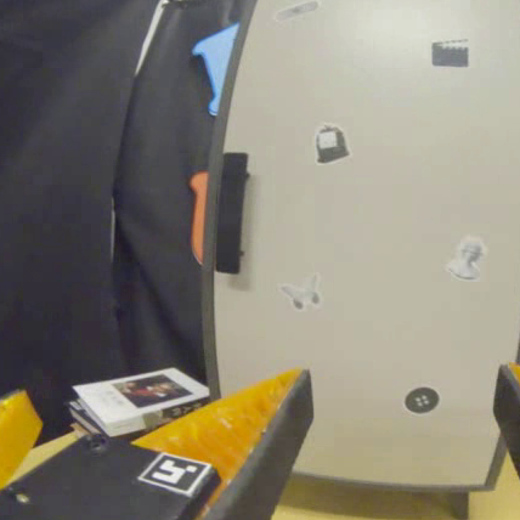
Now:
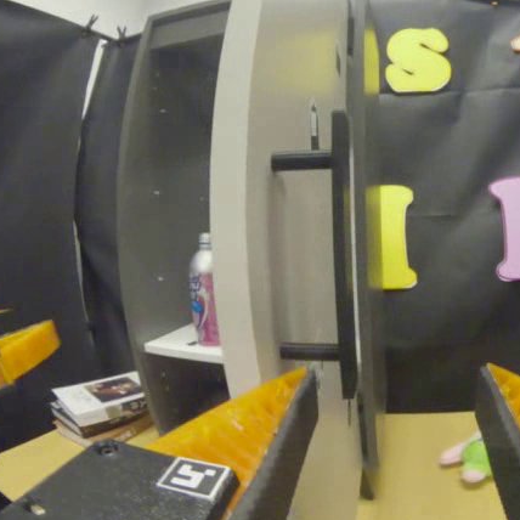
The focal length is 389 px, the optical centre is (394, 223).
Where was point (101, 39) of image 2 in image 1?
out of view
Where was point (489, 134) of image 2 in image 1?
out of view
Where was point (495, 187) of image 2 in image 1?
out of view
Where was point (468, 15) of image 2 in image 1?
out of view
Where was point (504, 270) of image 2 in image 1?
out of view
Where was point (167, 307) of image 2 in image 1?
hidden
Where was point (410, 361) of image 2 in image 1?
hidden
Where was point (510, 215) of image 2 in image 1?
out of view
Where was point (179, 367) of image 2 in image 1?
hidden
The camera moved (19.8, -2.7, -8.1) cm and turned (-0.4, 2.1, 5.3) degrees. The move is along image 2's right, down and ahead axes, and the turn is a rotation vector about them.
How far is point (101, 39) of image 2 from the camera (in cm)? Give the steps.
Same point in image 1: out of view, so can't triangulate
Depth by eye ≈ 104.1 cm
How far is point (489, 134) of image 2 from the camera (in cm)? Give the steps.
Same point in image 1: out of view, so can't triangulate
Depth by eye ≈ 107.2 cm
